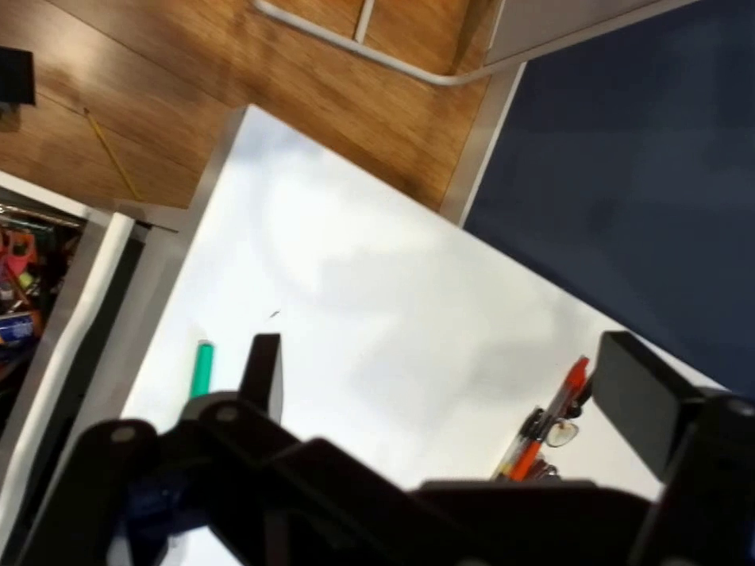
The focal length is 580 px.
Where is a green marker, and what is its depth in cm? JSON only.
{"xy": [203, 356], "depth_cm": 33.2}
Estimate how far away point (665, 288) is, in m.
0.85
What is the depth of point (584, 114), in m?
1.09
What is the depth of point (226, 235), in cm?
33.5
